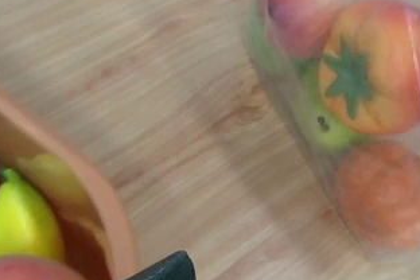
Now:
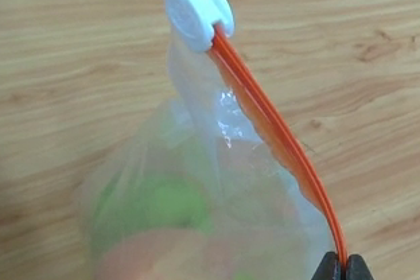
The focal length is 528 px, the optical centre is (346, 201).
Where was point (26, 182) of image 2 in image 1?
[138, 141]
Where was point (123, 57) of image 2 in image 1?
[182, 11]
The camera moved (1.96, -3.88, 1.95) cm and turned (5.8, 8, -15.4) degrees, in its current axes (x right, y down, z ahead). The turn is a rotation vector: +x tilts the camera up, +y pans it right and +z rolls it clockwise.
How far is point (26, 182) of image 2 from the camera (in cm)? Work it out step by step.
Match in image 1: (138, 141)
Lens distortion: too large to triangulate
Estimated depth ~ 33.8 cm
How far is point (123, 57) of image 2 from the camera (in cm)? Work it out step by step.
Match in image 1: (182, 11)
Lens distortion: small
With the camera's turn undone = (182, 11) rotated by (-5.8, -8, 15.4) degrees = (157, 15)
Parallax in y = 15 - 57 = -42 px
Pixels from centre = 15 - 201 = -186 px
Depth = (focal length * move down - pixels from centre * move ahead) / parallax = (528 * (-3.88) - (-186) * 1.95) / (-42) = (-2048.64 - (-362.7)) / (-42) = -1685.94 / (-42) = 40.1 cm
